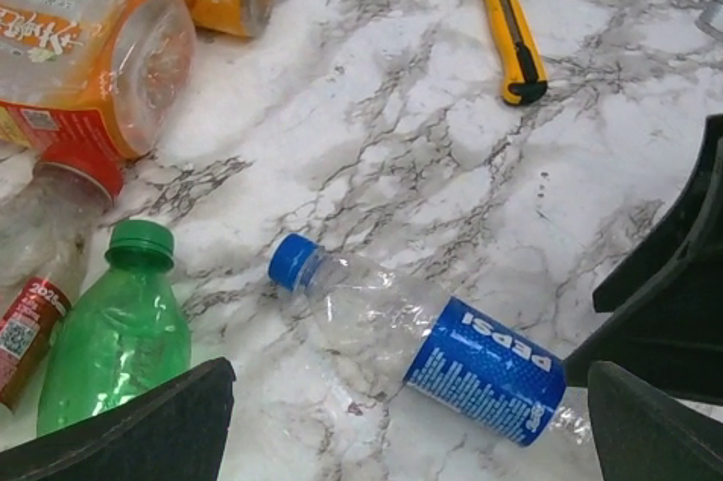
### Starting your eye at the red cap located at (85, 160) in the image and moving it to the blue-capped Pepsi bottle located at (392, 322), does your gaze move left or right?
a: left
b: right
b

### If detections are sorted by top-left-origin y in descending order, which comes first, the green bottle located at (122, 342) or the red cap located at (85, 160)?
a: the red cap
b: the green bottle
b

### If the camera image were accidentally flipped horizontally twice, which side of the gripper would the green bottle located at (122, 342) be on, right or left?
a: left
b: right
a

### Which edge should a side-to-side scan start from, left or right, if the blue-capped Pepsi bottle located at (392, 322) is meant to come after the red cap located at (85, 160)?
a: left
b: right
a

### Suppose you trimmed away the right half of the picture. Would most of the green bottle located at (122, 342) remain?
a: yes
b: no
a

